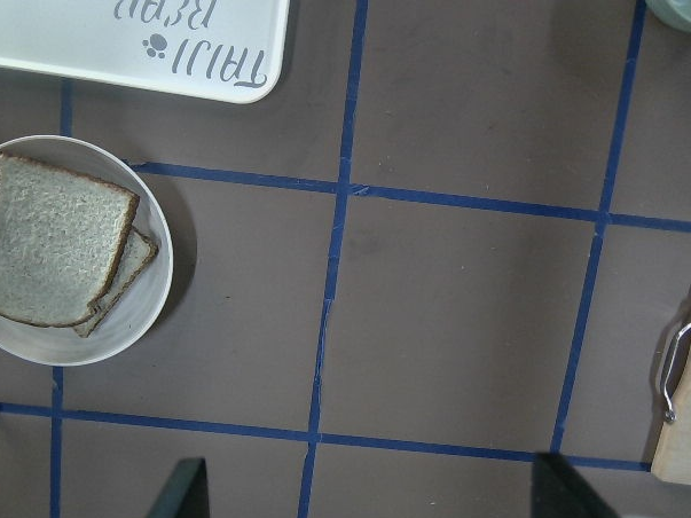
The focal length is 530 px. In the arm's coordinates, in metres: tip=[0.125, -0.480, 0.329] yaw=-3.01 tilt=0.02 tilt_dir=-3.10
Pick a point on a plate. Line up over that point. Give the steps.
Plate: pixel (47, 346)
Spot straight below the gripper: (334, 297)
Error right in the picture ≈ -0.259 m
Error up in the picture ≈ -0.037 m
Picture right, in the arm's axes = (cos(yaw), sin(yaw)) = (cos(-3.01), sin(-3.01)) = (-0.991, -0.131)
Picture up, in the arm's axes = (-sin(yaw), cos(yaw)) = (0.131, -0.991)
Move = error right × picture right + error up × picture up = -0.259 × (-0.991, -0.131) + (-0.037) × (0.131, -0.991) = (0.252, 0.071) m
New position = tip + move = (0.125, -0.480) + (0.252, 0.071) = (0.377, -0.409) m
Distance to move = √(0.252² + 0.071²) = 0.262 m
Lined up before moving (within 0.02 m)? 0.262 ≥ 0.02, so no
